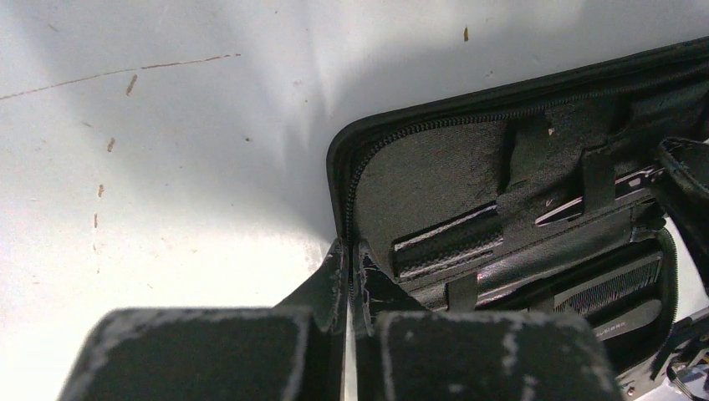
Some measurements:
Q: Which object, the spot at [209, 61] or the spot at [486, 307], has more distance to the camera?
(A) the spot at [209, 61]
(B) the spot at [486, 307]
A: B
Q: Distance between the spot at [41, 91] and the spot at [486, 307] please
(A) 13.0 cm
(B) 8.1 cm
(C) 20.9 cm
(D) 33.7 cm
A: C
Q: Tell me the distance from the viewpoint to the spot at [476, 134].
(A) 14.6 cm
(B) 29.4 cm
A: A
Q: Depth of the spot at [34, 111] from the viewer?
(A) 9.5 cm
(B) 15.9 cm
A: A
Q: how far away is the spot at [41, 91] from the camera in this shot
(A) 9.4 cm
(B) 6.4 cm
(C) 20.0 cm
(D) 13.7 cm
A: A
Q: Estimate the true distance between the spot at [162, 181] and the spot at [476, 134].
(A) 6.5 cm
(B) 3.6 cm
(C) 11.8 cm
(D) 2.0 cm
A: C
Q: Give an estimate of the distance between the spot at [209, 61] and the spot at [34, 111].
(A) 4.7 cm
(B) 3.2 cm
A: A
